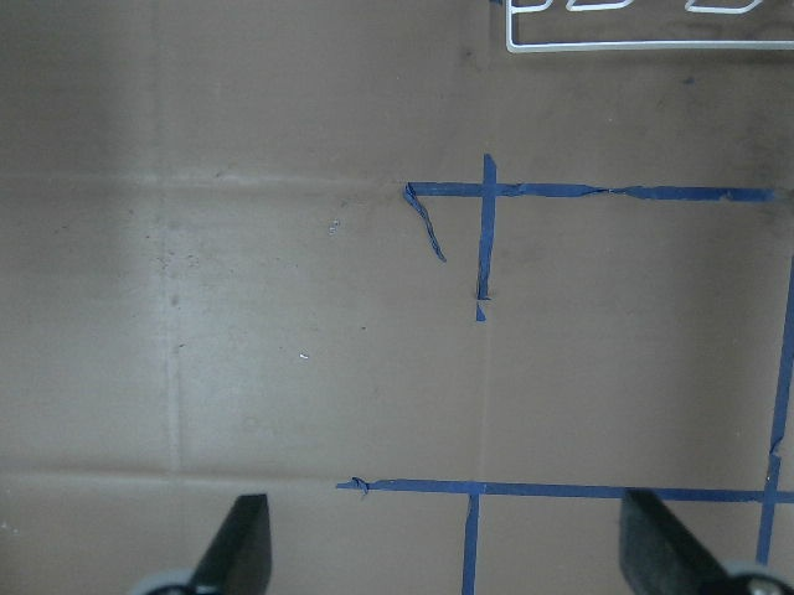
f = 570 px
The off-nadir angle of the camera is 9°.
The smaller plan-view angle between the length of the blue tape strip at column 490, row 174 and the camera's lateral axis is 88°.
